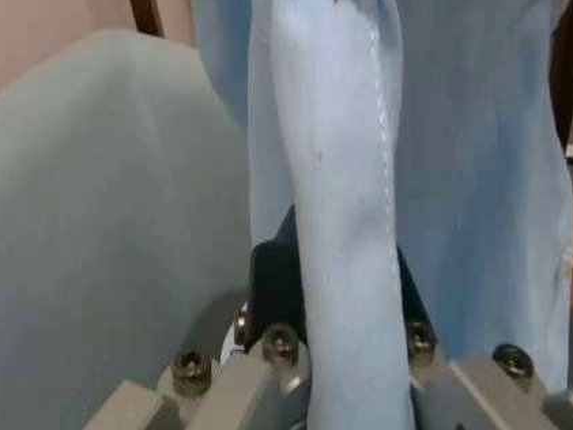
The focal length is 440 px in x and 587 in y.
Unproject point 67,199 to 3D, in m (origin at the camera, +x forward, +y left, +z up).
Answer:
(0.509, 0.258, 0.014)

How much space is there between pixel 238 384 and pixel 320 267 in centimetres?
2.9

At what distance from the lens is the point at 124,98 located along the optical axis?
616mm

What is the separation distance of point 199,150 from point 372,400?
0.599 meters

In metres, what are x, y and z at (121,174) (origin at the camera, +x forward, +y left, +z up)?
(0.600, 0.227, 0.042)

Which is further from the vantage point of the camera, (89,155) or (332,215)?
(89,155)

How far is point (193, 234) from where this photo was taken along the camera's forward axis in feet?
2.350

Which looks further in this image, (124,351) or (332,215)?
(124,351)

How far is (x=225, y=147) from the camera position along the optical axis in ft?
2.162

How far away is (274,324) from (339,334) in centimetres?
1.6

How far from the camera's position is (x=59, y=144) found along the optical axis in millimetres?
506

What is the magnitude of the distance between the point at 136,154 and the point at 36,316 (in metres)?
0.235

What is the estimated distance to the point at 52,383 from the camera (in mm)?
470

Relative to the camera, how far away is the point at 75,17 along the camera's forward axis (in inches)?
28.60

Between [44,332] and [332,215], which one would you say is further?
[44,332]

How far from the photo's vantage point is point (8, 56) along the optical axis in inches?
23.97

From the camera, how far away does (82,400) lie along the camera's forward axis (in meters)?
0.508

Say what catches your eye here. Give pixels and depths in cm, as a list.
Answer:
- fabric [342,222]: 10.0 cm
